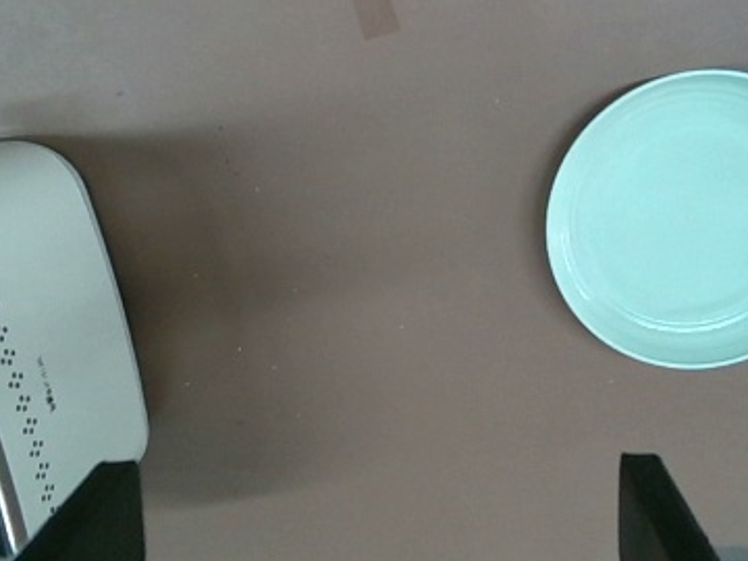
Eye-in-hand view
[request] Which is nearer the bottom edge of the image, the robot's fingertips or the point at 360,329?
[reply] The robot's fingertips.
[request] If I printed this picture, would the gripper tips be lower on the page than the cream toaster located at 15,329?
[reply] Yes.
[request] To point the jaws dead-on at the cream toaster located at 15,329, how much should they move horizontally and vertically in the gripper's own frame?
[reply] Left 0.211 m, then down 0.043 m.
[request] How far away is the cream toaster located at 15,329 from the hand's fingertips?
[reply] 0.332 m.
